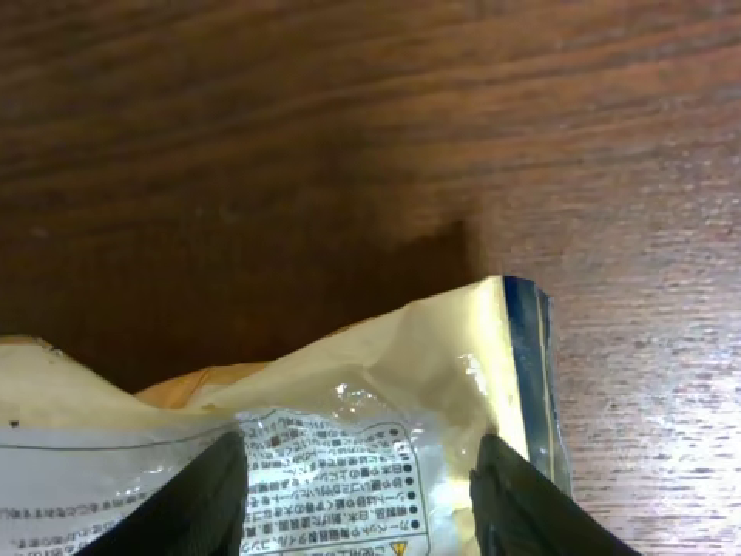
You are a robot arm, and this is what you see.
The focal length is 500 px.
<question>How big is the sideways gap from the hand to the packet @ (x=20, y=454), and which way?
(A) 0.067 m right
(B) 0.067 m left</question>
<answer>B</answer>
